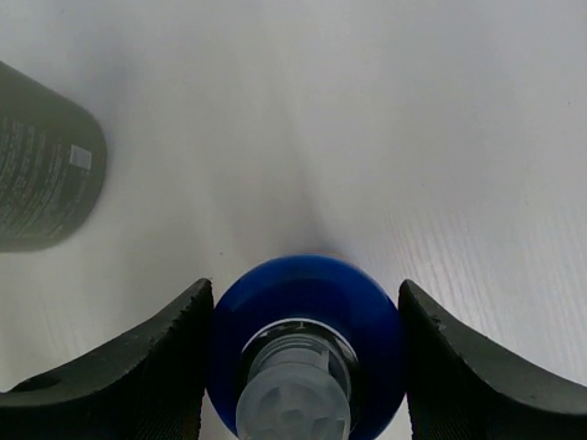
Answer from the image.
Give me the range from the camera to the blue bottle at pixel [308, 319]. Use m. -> 0.113
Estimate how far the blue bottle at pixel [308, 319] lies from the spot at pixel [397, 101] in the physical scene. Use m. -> 0.187
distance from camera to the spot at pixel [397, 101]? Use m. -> 0.268
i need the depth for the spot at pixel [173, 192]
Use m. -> 0.276
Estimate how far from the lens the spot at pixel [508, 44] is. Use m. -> 0.265
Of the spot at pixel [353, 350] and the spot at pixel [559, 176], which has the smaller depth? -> spot at pixel [353, 350]
